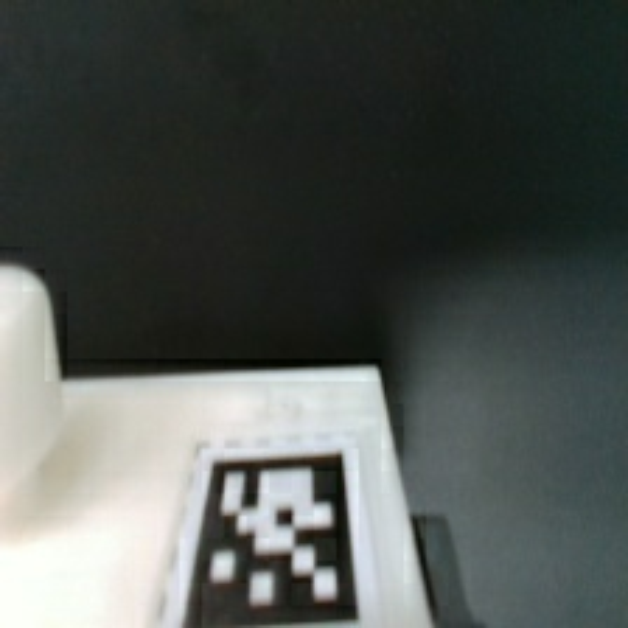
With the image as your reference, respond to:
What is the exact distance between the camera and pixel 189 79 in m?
0.080

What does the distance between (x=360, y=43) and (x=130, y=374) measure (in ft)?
0.189

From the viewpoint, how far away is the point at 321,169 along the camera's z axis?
0.084 m

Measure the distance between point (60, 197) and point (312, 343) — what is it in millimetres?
50

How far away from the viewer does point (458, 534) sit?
9.9 cm

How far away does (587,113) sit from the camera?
0.084 meters

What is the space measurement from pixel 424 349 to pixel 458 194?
0.061 ft

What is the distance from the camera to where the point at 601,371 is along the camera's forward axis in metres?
0.093

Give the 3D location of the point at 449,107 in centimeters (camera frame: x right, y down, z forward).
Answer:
(2.4, -2.1, 8.3)

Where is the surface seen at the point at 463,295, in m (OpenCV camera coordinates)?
(0.029, -0.002, 0.089)

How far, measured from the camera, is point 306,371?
3.54 inches

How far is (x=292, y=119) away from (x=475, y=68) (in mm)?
34

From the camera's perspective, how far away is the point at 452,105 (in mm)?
83

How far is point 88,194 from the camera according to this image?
0.273 feet

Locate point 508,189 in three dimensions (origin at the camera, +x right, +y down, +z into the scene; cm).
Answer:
(3.7, -1.3, 8.6)

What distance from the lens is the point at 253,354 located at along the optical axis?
0.294 feet

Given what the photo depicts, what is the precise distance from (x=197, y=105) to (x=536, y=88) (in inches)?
2.47

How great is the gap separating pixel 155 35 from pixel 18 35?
0.024m
